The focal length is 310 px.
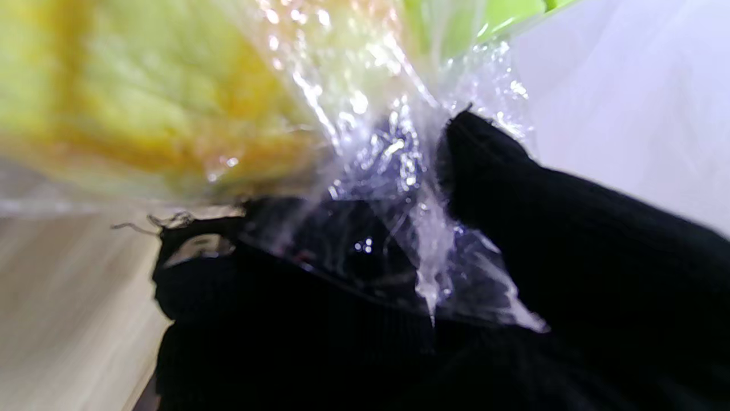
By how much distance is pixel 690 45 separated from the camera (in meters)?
0.44

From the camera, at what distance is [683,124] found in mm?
423

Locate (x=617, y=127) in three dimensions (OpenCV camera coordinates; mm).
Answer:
(347, -106, 421)

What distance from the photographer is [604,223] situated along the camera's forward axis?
58 mm

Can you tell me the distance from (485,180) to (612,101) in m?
0.49

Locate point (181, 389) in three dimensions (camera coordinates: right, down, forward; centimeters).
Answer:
(-3.9, 4.0, 6.7)

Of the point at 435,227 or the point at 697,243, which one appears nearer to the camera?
the point at 697,243

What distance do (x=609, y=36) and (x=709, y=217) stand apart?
0.28 metres

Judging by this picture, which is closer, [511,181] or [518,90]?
[511,181]

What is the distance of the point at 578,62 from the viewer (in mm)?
433

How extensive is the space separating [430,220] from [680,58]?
59.5 cm

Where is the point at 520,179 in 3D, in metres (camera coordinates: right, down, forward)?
(0.036, -0.006, 0.072)

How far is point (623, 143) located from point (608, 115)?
4.3 centimetres

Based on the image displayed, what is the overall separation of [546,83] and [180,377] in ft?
1.66

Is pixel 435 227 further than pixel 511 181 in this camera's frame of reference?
Yes

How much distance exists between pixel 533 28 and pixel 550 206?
49.4cm

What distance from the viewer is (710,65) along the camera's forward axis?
0.44 meters

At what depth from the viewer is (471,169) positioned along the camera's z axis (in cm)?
8.6

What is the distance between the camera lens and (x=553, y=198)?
0.213 feet

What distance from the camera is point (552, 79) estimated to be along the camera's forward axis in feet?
1.41

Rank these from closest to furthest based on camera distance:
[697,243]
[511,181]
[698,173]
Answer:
[697,243]
[511,181]
[698,173]

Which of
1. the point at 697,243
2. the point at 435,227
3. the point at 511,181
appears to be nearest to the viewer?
the point at 697,243

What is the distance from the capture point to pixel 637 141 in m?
0.42
